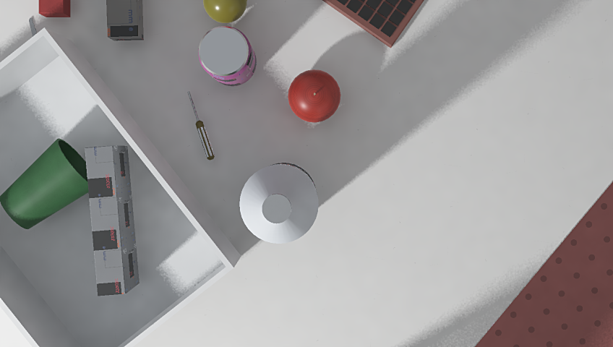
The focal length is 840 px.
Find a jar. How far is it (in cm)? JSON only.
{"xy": [227, 56], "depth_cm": 103.1}
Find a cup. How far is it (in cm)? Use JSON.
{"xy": [46, 186], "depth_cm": 108.7}
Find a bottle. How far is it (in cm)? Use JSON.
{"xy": [279, 203], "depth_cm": 85.7}
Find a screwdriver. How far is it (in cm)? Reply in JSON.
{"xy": [202, 134], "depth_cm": 115.5}
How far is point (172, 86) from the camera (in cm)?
116.4
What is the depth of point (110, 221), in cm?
107.6
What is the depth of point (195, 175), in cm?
116.7
